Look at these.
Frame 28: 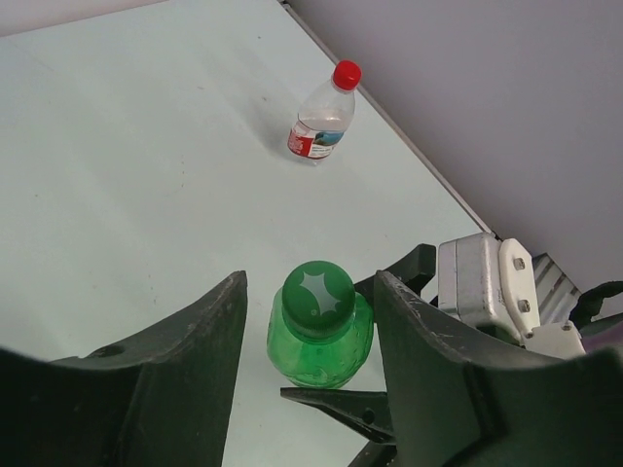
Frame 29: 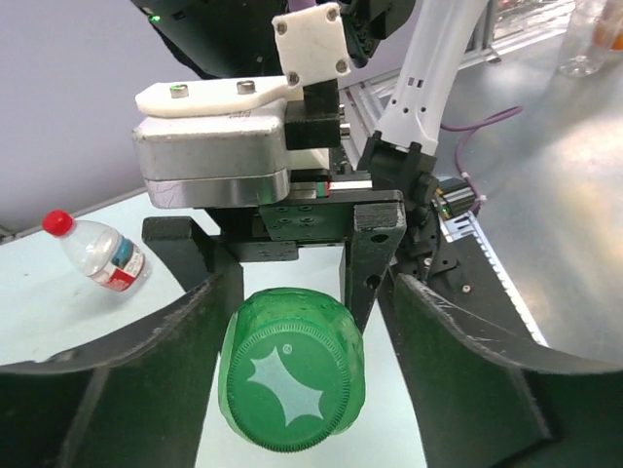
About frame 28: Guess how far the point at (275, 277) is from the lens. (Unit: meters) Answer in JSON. {"result_m": 0.493}
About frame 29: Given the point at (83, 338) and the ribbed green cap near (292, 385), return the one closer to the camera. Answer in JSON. {"result": "ribbed green cap near (292, 385)"}
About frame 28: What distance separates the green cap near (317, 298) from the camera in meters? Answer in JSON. {"result_m": 0.152}
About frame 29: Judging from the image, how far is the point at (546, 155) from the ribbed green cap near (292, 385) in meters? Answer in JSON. {"result_m": 0.559}
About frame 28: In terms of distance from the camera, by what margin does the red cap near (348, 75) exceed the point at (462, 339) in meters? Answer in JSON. {"result_m": 0.353}
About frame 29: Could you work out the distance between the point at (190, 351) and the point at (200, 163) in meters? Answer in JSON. {"result_m": 0.052}
